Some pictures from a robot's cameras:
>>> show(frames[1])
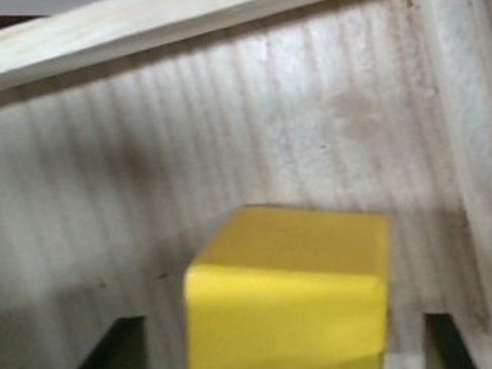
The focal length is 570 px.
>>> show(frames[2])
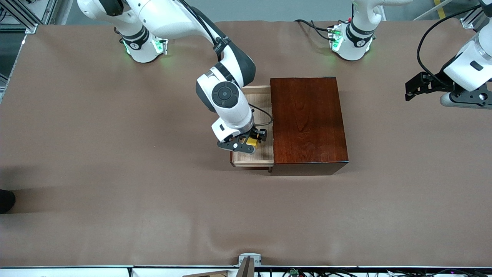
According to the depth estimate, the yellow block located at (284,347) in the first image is 0.14 m from the camera.
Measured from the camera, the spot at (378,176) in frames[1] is 0.16 m away.
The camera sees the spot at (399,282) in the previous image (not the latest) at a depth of 0.17 m.
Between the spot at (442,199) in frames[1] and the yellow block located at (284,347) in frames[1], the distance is 0.06 m.
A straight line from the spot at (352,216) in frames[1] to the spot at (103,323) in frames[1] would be 0.09 m long.
